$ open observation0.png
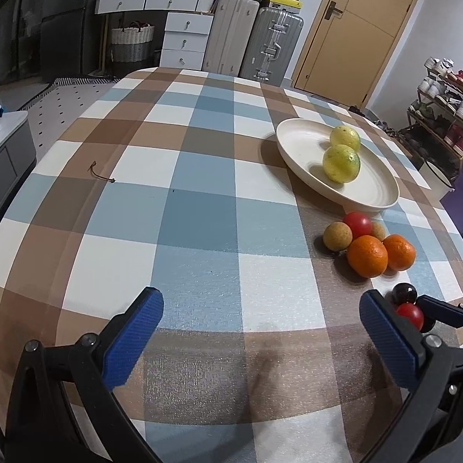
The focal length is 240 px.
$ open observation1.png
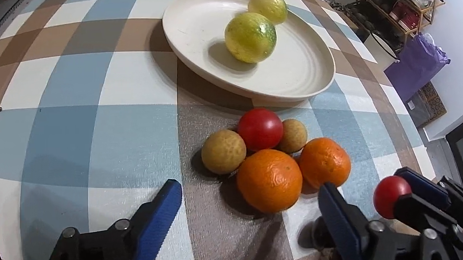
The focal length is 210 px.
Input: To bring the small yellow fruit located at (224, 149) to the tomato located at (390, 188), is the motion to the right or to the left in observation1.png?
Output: right
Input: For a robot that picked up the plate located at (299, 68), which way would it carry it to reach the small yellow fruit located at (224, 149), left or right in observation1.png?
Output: left
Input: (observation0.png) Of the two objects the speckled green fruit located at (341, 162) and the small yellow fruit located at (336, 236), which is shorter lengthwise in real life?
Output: the small yellow fruit
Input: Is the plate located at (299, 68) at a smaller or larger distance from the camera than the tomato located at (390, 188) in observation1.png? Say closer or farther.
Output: farther
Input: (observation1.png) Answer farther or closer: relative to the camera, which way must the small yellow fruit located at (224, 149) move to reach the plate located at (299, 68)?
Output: farther
